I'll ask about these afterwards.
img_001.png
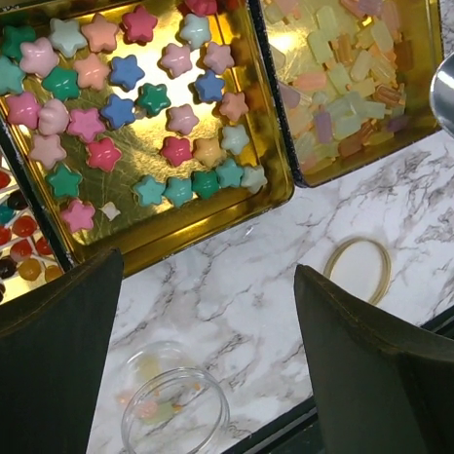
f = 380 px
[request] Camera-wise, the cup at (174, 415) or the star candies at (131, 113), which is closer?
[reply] The star candies.
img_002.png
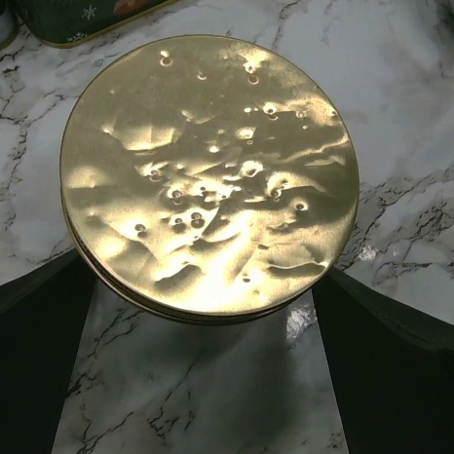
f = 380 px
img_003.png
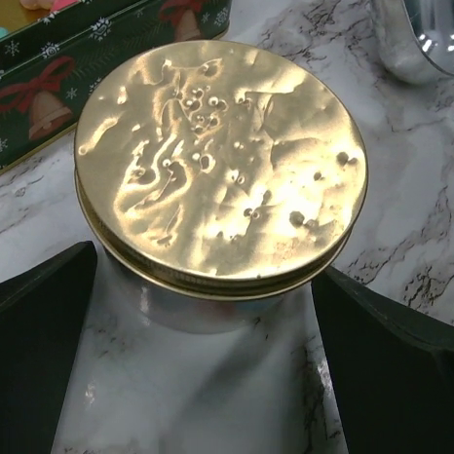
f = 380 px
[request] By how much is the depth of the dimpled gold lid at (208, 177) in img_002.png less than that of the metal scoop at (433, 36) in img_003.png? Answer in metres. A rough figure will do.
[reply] 0.09 metres.
